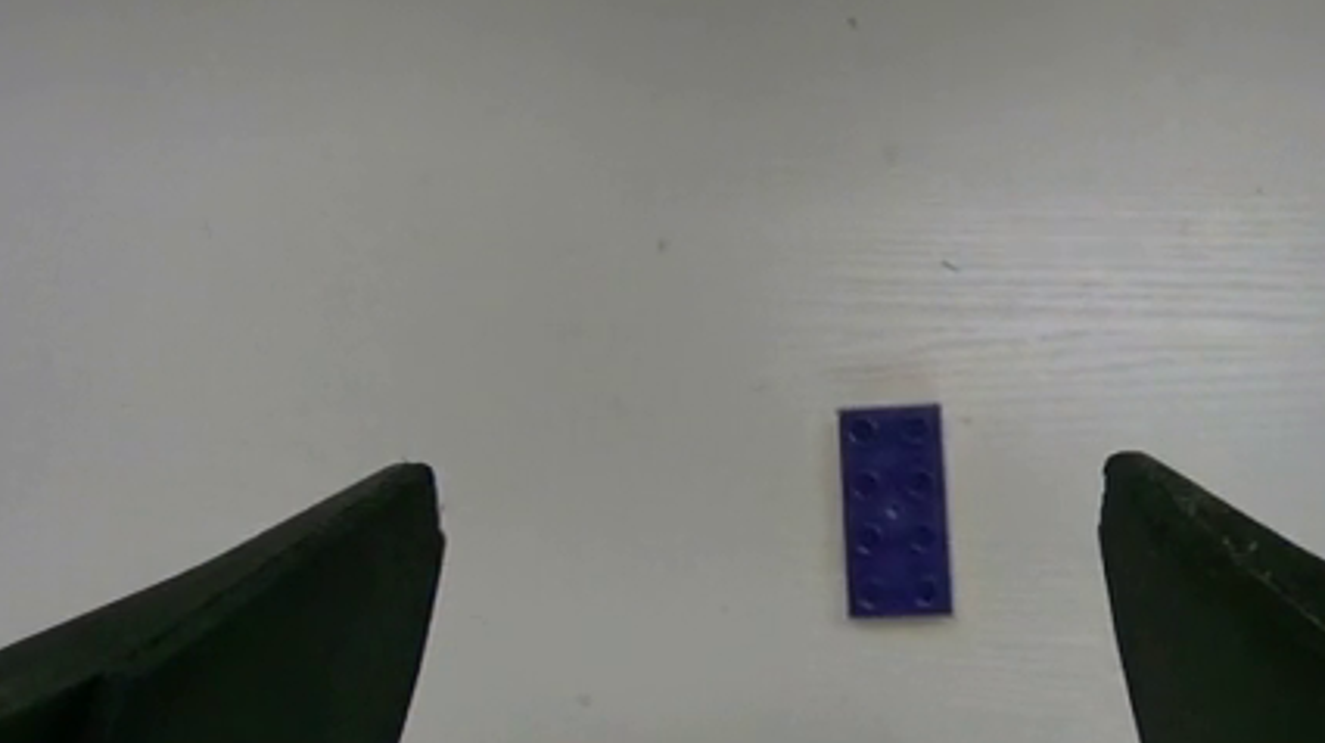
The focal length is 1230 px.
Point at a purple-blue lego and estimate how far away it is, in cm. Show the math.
Location: (891, 443)
Endpoints: (888, 407), (900, 618)
Apparent size = √((900 − 888)² + (618 − 407)²) = 211 px
Actual size ≈ 6.2 cm
Distance from the camera = focal length × actual size ÷ apparent size = 1230 × 6.2 ÷ 211 = 36.1 cm
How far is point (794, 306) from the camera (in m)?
0.407
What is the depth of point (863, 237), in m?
0.406
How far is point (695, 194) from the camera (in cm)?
41.8
